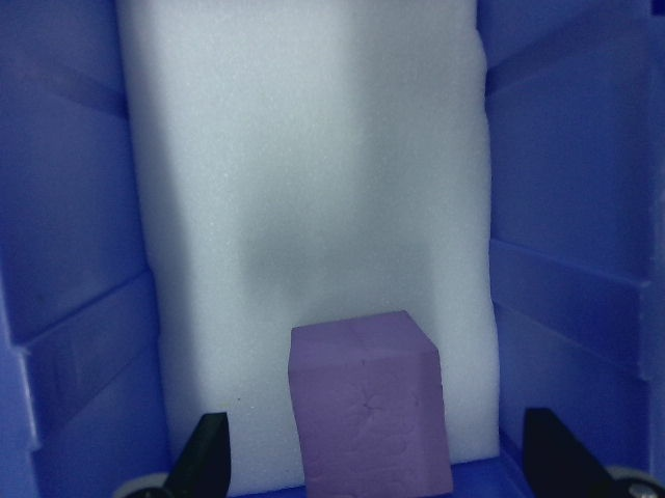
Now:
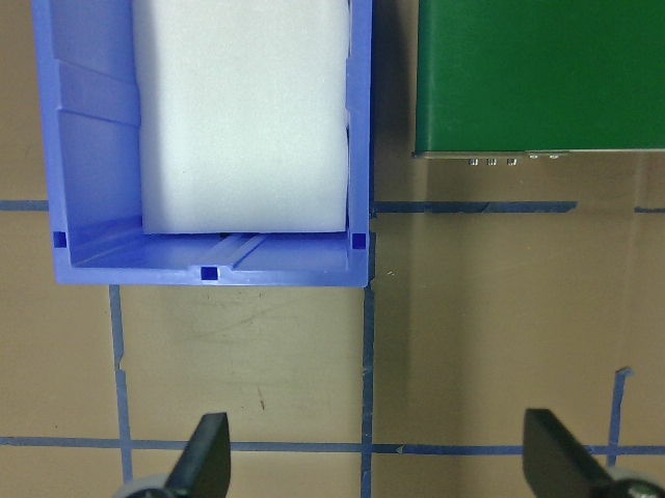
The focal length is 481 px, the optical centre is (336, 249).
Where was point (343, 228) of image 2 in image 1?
[500, 456]
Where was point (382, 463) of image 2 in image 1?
out of view
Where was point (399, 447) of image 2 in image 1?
out of view
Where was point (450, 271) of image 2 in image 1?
hidden
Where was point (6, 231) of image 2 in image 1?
out of view
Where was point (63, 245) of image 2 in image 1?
out of view
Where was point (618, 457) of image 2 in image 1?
out of view
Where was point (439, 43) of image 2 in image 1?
out of view
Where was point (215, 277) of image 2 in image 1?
out of view
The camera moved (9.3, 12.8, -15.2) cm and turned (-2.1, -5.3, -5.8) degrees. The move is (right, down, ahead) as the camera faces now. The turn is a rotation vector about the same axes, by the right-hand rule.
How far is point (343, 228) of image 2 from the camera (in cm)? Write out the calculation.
Same point in image 1: (500, 456)
Lens distortion: small
Without the rotation = (500, 456) rotated by (2.1, 5.3, 5.8) degrees = (527, 460)
Parallax in y = 460 - 228 = 232 px
Pixels from centre = 460 - 249 = 211 px
Depth = (focal length * move down - pixels from centre * move ahead) / parallax = (481 * 12.8 - 211 * (-15.2)) / 232 = (6156.8 - (-3207.2)) / 232 = 9364 / 232 = 40.4 cm
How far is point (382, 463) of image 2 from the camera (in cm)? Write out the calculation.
Same point in image 1: out of view, so can't triangulate
Depth by eye ≈ 47.8 cm
